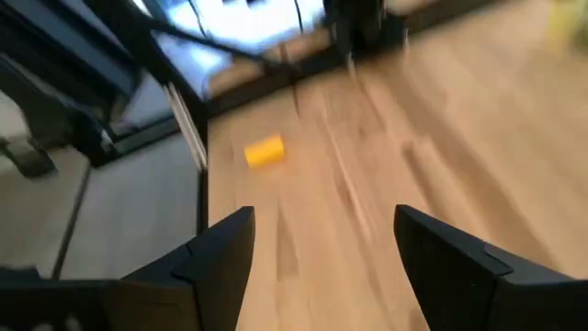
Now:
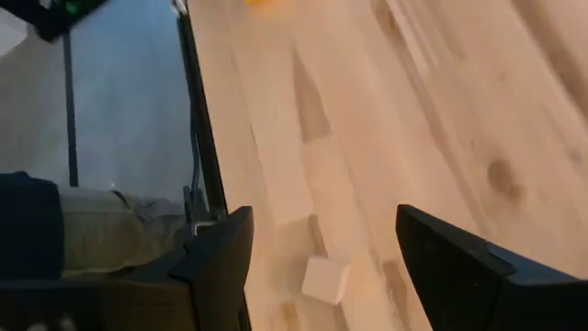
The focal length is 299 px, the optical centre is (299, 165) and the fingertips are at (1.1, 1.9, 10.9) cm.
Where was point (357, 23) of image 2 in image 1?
[325, 195]
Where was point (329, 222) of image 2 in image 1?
out of view
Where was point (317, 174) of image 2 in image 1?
[285, 307]
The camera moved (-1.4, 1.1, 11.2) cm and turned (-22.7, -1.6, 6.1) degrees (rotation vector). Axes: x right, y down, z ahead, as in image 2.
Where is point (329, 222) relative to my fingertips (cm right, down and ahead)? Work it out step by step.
In image 1: out of view, so can't triangulate
Estimated depth ≈ 28.0 cm
Right of the camera = (x - centre x) · depth / focal length = (329 - 299) · 28.0 / 299 = 2.8 cm
Down from the camera = (y - centre y) · depth / focal length = (222 - 165) · 28.0 / 299 = 5.3 cm
From the fingertips = (right, down, depth) - fingertips = (2.8, 5.3, 28.0) - (1.1, 1.9, 10.9) = (1.7, 3.4, 17.1) cm
Between the fingers? no
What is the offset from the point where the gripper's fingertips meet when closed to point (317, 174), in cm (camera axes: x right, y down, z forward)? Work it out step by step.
In image 1: (285, 307)
Lens distortion: small
With the camera's turn undone = (285, 307) rotated by (22.7, 1.6, -6.1) degrees = (302, 179)
Shift in x = 302 - 317 = -15 px
Pixels from centre = 302 - 299 = 3 px
Depth = (focal length · move right - pixels from centre · move ahead) / shift = (299 · (-1.4) - 3 · 11.2) / (-15) = (-418.6 - 33.6) / (-15) = -452.2 / (-15) = 30.1 cm
Right of the camera = (x - centre x) · depth / focal length = (317 - 299) · 30.1 / 299 = 1.8 cm
Down from the camera = (y - centre y) · depth / focal length = (174 - 165) · 30.1 / 299 = 0.9 cm
From the fingertips = (right, down, depth) - fingertips = (1.8, 0.9, 30.1) - (1.1, 1.9, 10.9) = (0.7, -1.0, 19.2) cm
Between the fingers? no
